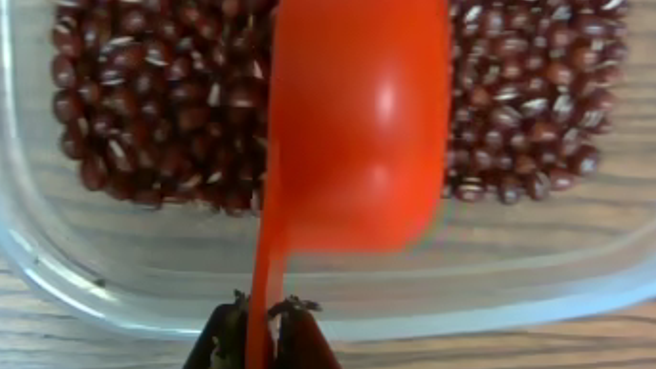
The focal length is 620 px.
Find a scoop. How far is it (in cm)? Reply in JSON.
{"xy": [356, 134], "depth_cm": 9.9}
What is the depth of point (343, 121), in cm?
9.9
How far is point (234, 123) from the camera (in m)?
0.140
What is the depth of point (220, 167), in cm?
14.3
